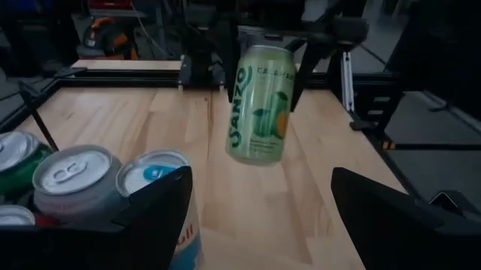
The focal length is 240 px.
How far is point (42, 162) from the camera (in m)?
0.193
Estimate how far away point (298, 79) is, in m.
0.260
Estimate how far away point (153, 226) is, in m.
0.071
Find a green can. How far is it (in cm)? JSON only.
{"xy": [259, 150], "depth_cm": 21.9}
